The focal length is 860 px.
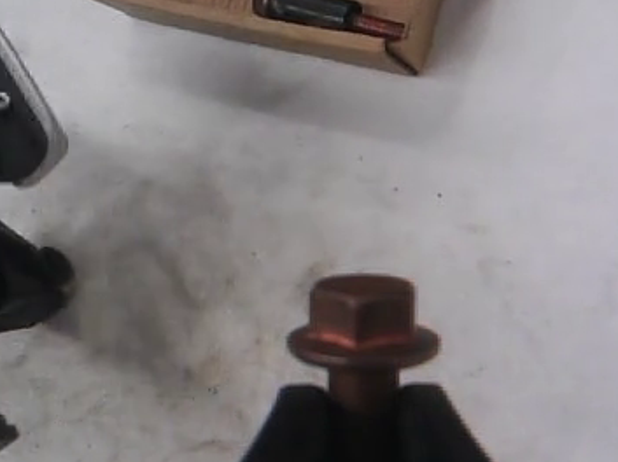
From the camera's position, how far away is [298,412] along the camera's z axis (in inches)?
4.13

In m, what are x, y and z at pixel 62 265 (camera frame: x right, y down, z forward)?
(-0.113, 0.016, 0.405)

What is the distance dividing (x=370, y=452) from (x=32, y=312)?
28.3cm

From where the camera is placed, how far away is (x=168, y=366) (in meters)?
0.375

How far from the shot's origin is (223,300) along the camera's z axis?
369mm

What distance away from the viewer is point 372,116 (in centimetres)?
35.3

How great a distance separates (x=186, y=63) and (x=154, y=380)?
142mm

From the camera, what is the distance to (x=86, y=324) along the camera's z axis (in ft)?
1.299

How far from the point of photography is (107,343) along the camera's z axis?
1.278 feet

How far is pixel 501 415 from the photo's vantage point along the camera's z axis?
31.5cm

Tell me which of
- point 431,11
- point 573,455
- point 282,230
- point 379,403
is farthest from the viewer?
point 282,230

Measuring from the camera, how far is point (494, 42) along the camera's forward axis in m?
0.336

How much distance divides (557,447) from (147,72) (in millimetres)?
243

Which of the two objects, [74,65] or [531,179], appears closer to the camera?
[531,179]

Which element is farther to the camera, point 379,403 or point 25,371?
point 25,371

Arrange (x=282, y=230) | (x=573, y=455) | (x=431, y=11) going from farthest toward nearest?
(x=282, y=230) → (x=431, y=11) → (x=573, y=455)

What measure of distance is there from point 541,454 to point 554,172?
0.340ft

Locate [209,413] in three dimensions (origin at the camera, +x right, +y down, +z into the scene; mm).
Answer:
(-41, 76, 364)

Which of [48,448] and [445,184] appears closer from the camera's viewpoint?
[445,184]

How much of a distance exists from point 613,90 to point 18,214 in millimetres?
277

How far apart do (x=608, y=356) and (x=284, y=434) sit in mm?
232

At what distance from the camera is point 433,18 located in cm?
33.9

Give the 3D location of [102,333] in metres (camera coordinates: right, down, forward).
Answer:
(-0.092, 0.045, 0.392)
